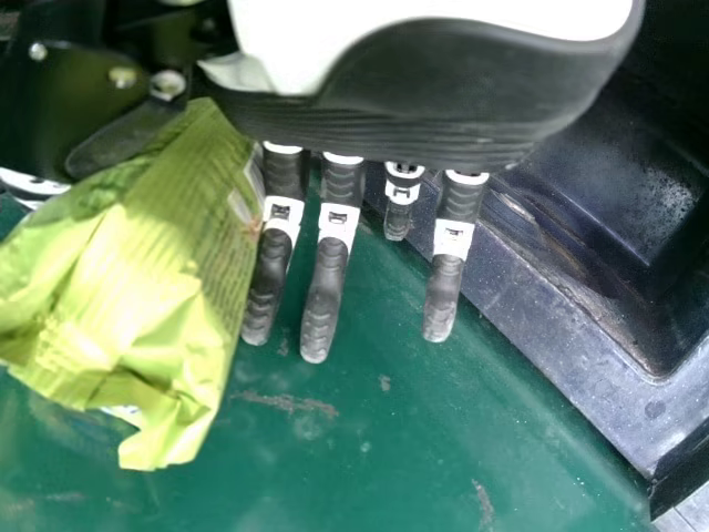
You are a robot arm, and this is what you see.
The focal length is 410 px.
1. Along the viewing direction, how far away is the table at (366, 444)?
12.3 centimetres.
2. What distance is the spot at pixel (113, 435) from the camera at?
8.1 centimetres.
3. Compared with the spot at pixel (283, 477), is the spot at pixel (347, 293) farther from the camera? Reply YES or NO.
YES.
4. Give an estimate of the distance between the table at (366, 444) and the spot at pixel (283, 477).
3.4 centimetres.
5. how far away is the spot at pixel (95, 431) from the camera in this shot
7.9 centimetres.
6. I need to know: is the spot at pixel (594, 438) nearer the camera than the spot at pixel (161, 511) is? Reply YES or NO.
NO.
